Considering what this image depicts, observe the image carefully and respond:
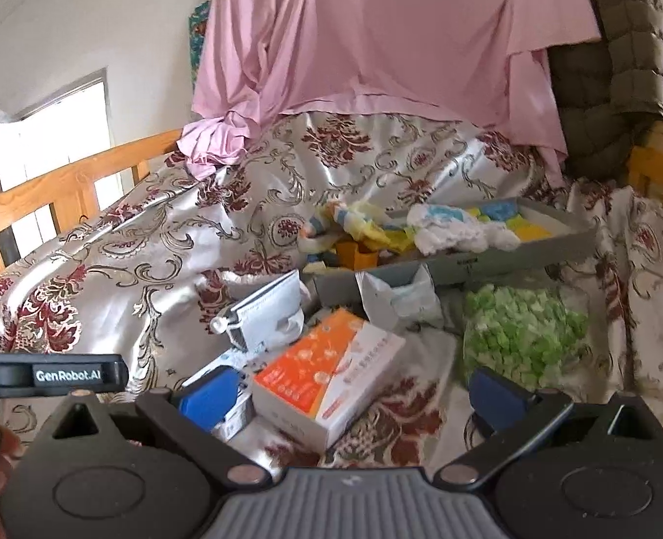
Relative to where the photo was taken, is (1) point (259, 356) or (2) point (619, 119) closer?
(1) point (259, 356)

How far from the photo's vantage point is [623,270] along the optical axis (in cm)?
36.1

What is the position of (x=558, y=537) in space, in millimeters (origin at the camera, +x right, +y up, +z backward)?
(32, -39, -34)

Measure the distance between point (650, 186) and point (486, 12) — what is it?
28.35 inches

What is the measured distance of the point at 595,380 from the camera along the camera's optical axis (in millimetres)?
269

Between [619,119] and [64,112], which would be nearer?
[619,119]

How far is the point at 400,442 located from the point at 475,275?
20.8cm

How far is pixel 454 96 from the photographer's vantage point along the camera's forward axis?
944mm

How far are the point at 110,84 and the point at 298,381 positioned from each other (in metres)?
1.660

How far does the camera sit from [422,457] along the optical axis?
0.250m

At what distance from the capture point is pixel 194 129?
2.815ft

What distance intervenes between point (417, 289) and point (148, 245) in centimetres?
35.7

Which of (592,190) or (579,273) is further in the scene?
(592,190)

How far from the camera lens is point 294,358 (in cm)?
30.2

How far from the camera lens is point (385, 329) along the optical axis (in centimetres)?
36.7

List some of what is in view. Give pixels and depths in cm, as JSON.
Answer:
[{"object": "green foam bag", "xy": [520, 333], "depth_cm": 29.1}, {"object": "gray tray", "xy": [452, 275], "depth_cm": 38.4}]

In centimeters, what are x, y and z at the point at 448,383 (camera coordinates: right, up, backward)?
(10.7, -10.5, -31.0)

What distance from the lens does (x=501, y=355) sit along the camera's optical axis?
0.294 metres
